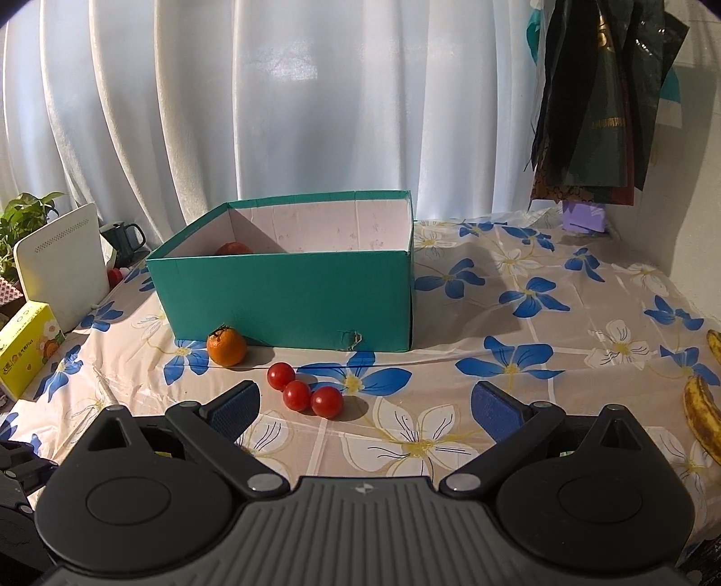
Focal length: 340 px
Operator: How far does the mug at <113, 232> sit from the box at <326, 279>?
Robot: approx. 57.7 cm
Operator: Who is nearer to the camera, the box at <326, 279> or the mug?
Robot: the box
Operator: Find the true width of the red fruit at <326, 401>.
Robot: approx. 2.5 cm
